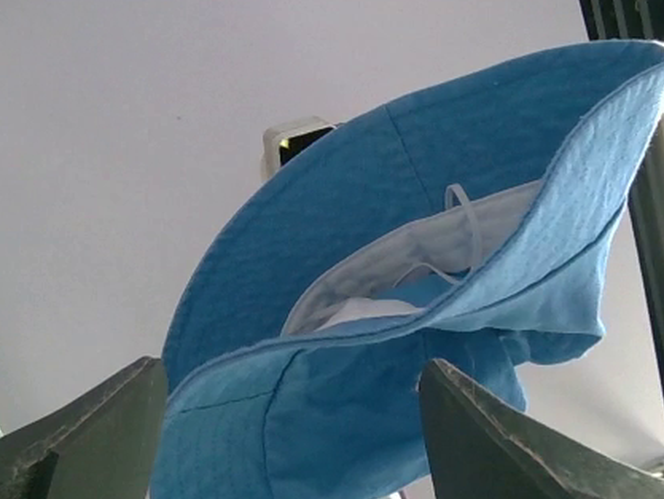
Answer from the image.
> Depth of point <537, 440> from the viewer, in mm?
Close to 95 millimetres.
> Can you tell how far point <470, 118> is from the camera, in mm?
The depth is 259 millimetres.
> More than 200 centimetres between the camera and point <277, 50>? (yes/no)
no
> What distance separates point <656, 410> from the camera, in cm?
The depth is 100.5 centimetres.
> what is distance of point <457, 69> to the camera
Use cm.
The depth is 87.8 centimetres.
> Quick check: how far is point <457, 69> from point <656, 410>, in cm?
Roughly 63.2 centimetres in a straight line.
